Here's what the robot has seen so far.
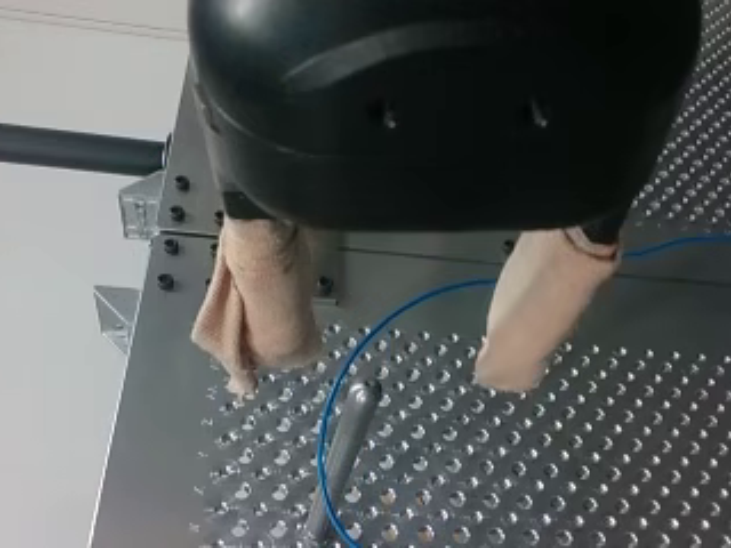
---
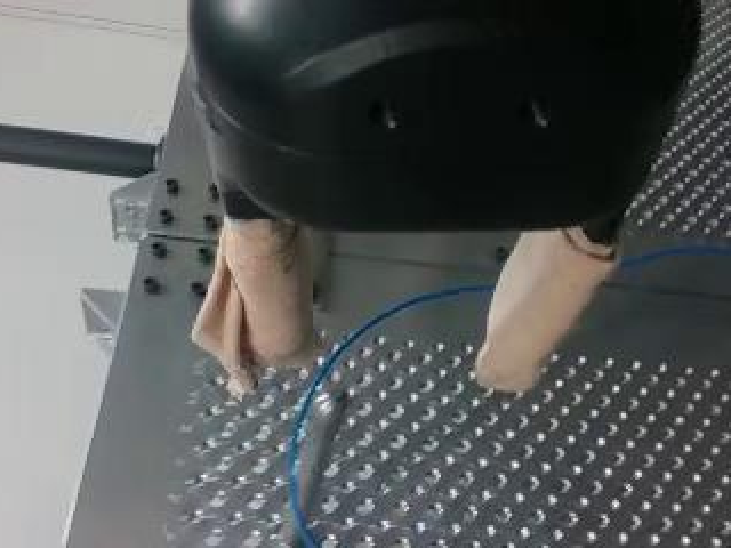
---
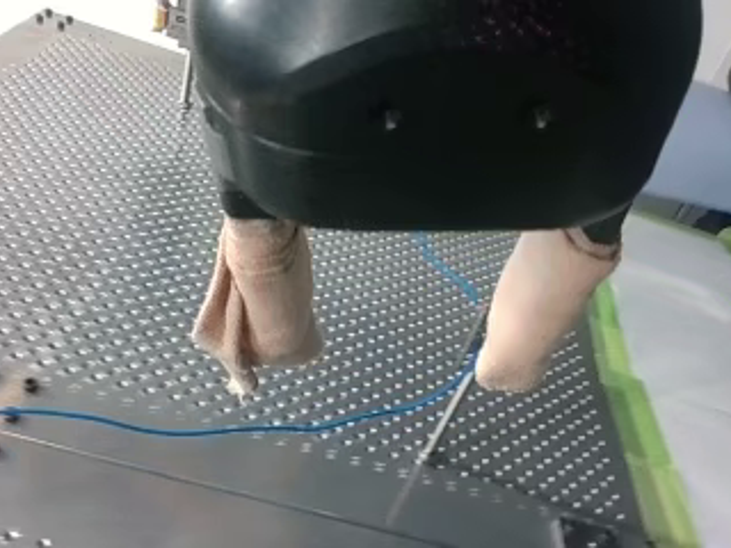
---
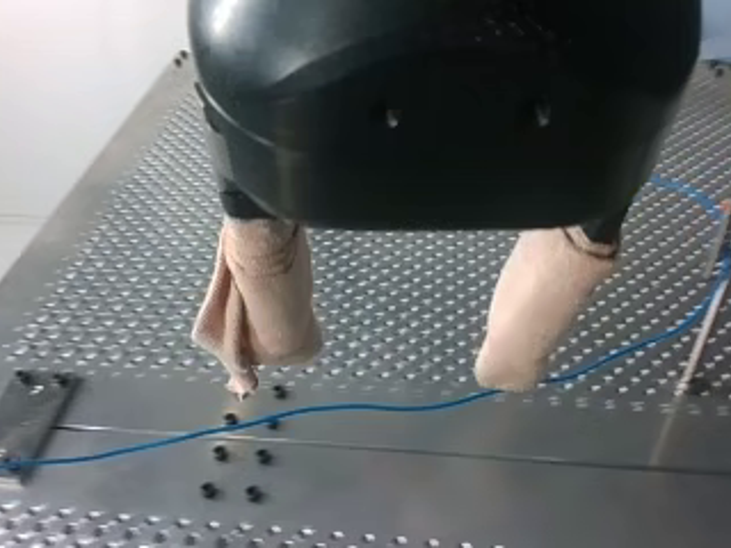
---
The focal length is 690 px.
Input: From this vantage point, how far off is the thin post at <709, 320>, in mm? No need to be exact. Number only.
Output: 480
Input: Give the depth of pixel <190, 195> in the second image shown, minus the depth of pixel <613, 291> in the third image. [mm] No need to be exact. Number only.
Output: -377
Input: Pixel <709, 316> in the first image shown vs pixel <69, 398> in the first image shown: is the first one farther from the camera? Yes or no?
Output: No.
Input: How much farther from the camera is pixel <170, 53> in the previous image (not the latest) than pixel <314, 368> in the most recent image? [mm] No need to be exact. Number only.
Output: 486
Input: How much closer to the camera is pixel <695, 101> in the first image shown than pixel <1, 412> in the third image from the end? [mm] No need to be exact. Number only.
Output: 129
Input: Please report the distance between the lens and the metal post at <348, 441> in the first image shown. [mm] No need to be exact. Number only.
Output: 271
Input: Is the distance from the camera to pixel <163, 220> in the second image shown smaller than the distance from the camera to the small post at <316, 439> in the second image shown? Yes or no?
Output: No.
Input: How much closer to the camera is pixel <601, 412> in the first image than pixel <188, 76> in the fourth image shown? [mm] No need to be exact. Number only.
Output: 558
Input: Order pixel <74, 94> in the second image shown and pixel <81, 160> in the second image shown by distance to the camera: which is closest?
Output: pixel <81, 160> in the second image shown
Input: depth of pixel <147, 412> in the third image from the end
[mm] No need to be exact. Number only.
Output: 395
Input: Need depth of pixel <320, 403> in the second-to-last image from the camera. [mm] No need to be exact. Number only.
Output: 579
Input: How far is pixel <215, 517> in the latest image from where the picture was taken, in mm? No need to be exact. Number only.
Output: 445
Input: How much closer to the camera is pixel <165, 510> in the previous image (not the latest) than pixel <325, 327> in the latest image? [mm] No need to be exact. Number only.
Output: 124
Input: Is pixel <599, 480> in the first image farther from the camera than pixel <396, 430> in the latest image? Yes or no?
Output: No.
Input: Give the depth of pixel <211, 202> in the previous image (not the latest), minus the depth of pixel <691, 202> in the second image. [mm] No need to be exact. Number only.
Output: 163
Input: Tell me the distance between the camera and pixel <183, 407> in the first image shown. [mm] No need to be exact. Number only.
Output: 397
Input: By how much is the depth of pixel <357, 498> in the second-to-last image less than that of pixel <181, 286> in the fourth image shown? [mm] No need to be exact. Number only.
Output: 120
